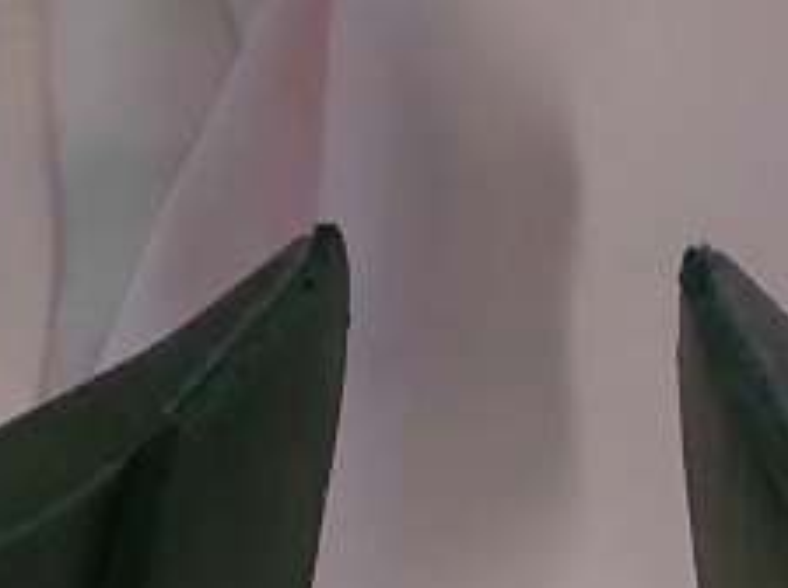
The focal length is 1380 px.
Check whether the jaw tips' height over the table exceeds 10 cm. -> no
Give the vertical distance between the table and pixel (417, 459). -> 1.7 cm
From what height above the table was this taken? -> 19.8 cm
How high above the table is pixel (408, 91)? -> 1.8 cm
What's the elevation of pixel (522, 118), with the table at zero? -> 1.7 cm
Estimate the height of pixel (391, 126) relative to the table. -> 1.8 cm
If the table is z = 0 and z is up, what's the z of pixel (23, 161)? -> 0.0 cm
